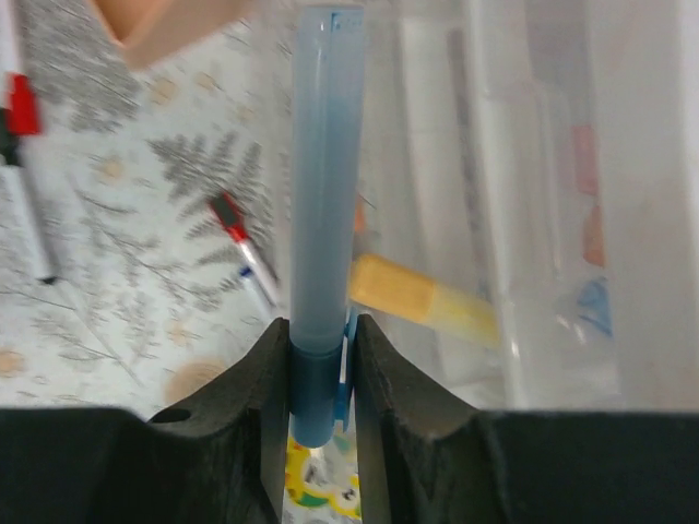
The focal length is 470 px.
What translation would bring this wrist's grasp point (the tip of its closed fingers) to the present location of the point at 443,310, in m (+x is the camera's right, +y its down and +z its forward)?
(0.055, 0.004, 0.087)

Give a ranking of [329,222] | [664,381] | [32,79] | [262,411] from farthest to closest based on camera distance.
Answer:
[32,79]
[664,381]
[329,222]
[262,411]

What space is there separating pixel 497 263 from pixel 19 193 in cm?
26.3

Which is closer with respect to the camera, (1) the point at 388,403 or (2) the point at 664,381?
(1) the point at 388,403

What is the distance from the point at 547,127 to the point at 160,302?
0.24 metres

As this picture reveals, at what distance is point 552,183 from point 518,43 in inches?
2.29

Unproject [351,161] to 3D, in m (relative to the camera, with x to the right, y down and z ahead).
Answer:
(0.000, -0.022, 0.104)

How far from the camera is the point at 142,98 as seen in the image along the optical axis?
0.29 metres

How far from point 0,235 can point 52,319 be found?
0.190 ft

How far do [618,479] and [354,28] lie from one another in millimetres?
88

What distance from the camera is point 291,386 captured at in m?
0.13

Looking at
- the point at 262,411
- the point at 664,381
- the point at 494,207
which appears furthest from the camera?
the point at 494,207

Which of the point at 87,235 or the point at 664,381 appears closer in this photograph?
the point at 664,381

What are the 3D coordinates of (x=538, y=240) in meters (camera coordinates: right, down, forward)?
(0.079, -0.009, 0.201)

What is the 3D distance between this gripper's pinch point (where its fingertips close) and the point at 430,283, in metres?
0.10

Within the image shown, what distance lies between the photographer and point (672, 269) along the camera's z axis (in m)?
0.12

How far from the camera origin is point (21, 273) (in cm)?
27.1

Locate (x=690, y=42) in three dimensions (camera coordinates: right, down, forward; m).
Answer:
(0.080, -0.052, 0.115)

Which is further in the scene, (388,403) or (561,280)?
(561,280)

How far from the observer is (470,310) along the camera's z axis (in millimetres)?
244

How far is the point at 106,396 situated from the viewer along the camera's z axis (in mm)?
288

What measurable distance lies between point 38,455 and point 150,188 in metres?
0.28

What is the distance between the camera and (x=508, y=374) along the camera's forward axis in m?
0.21

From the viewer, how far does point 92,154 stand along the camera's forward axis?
0.916ft

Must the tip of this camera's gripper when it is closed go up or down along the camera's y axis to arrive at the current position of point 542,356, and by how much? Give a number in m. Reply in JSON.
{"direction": "down", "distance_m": 0.020}

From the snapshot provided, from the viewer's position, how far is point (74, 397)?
0.28 m

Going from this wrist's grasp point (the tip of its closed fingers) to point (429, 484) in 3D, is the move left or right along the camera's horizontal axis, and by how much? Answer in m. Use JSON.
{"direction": "right", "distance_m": 0.017}
